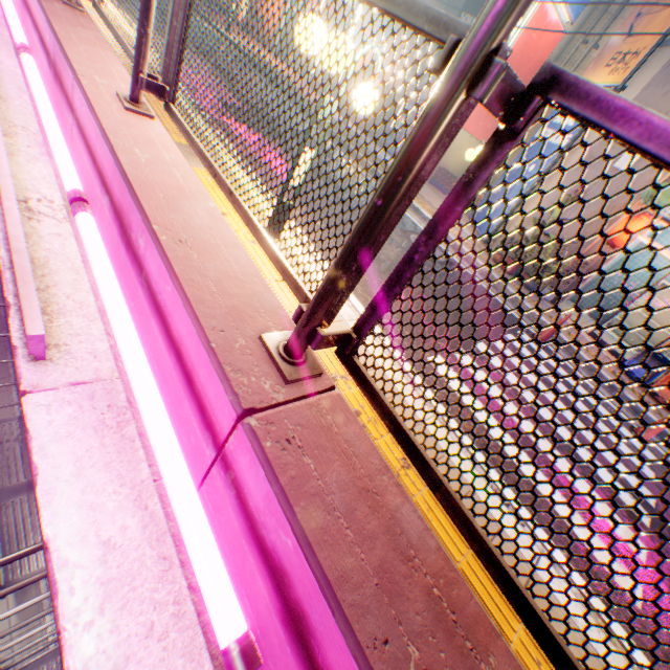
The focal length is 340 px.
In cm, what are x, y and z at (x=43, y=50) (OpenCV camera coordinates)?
(-288, -281, 331)

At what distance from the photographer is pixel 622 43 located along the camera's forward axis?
9.02m

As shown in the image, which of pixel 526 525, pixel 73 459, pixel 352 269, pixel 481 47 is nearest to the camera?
pixel 481 47

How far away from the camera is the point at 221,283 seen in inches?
64.1

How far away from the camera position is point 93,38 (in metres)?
3.24

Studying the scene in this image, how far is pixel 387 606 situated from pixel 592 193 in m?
11.0

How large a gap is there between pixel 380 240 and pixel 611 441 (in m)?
6.59

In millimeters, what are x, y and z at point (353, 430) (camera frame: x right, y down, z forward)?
(76, 395, 1381)

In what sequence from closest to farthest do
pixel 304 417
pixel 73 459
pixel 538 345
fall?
1. pixel 538 345
2. pixel 304 417
3. pixel 73 459

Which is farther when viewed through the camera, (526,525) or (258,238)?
(526,525)

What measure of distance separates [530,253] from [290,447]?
424 inches

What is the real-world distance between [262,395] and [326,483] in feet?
1.30

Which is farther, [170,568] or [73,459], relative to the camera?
[73,459]

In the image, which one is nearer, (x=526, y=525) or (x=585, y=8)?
(x=526, y=525)

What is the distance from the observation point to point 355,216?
24.1 feet

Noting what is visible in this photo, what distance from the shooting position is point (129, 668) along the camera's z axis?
117 centimetres

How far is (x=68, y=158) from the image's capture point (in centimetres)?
210

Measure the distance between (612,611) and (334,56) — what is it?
5456 mm

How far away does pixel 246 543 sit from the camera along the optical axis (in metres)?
1.25

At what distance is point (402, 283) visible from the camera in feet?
4.05

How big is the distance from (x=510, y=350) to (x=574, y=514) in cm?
312

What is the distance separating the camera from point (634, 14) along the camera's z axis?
9.13 m

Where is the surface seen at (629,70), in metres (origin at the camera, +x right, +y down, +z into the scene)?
(7.20, -6.46, 8.19)
